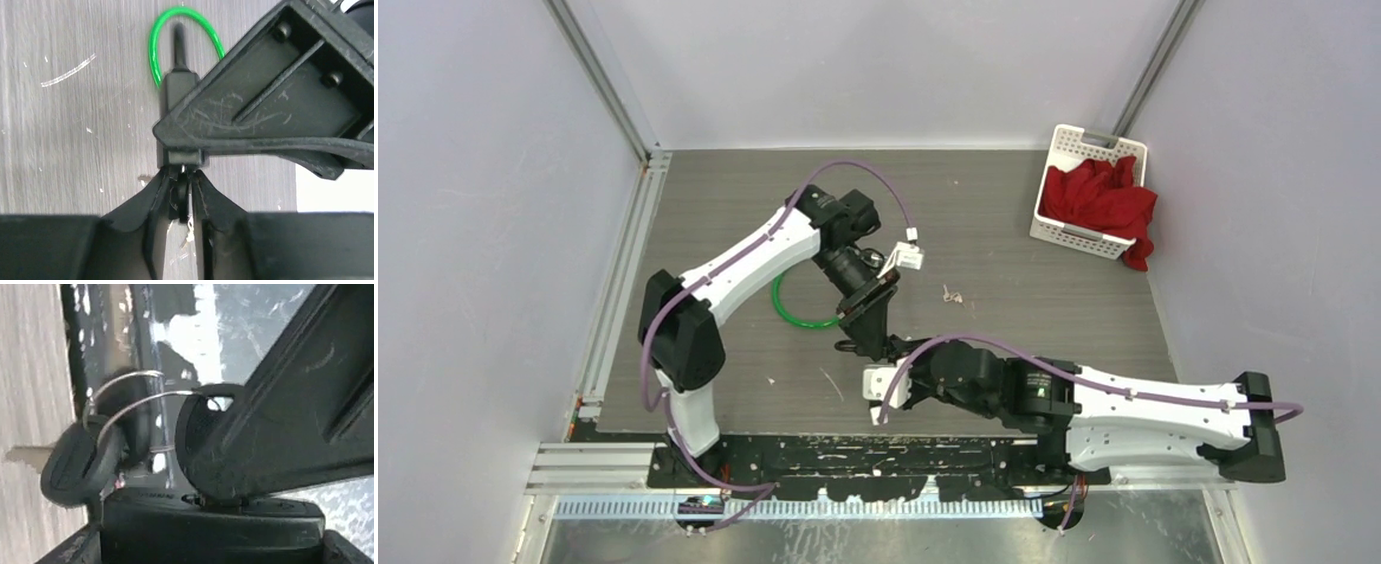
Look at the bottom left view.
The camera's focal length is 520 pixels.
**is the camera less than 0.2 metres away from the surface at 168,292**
nope

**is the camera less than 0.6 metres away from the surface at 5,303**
yep

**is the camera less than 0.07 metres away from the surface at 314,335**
nope

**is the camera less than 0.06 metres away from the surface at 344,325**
nope

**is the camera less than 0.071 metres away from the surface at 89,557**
nope

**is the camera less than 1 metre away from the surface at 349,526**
yep

